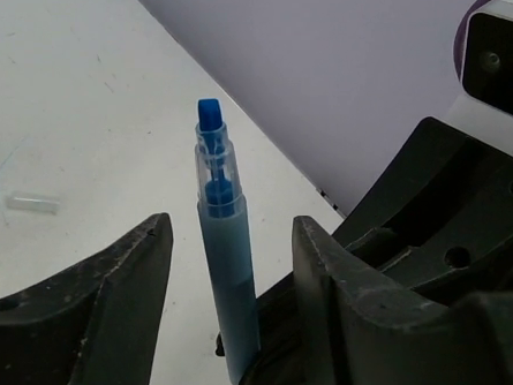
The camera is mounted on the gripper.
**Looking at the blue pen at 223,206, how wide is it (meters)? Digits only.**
0.010

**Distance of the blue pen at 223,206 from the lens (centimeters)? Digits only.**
9.8

